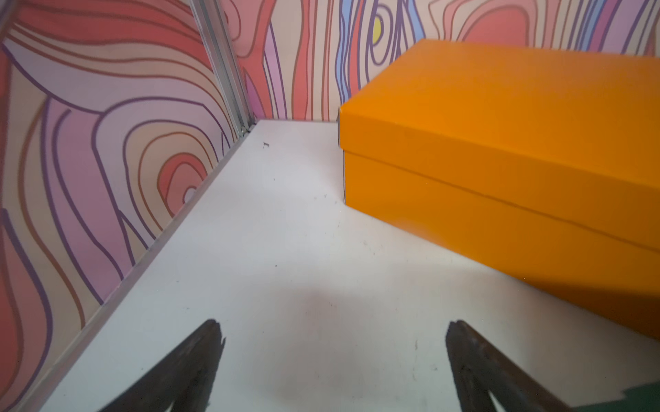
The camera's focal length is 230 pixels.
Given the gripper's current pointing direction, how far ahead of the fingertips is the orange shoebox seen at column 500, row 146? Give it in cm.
~9.8 centimeters
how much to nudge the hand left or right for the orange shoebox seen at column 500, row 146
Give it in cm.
right: 11.8 centimeters
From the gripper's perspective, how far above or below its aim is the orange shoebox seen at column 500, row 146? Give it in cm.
up: 4.8 centimeters
